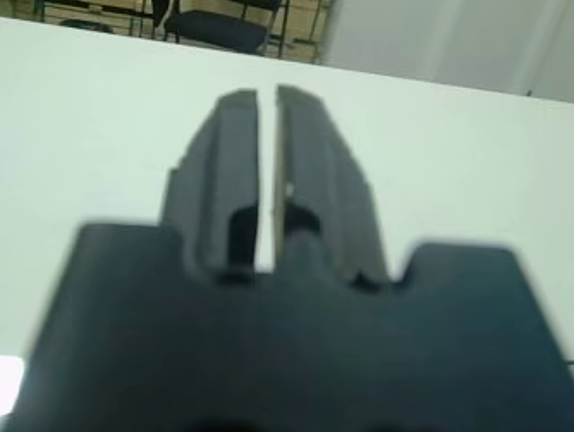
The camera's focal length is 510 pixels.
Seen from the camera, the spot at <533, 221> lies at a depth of 0.384 m.
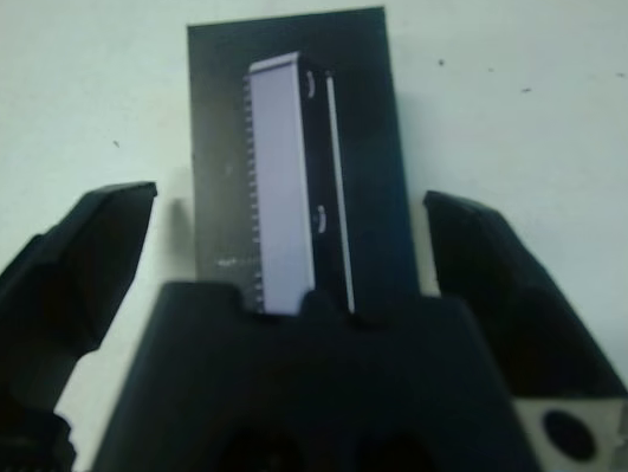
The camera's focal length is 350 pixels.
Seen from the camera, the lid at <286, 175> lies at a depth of 0.092 m.
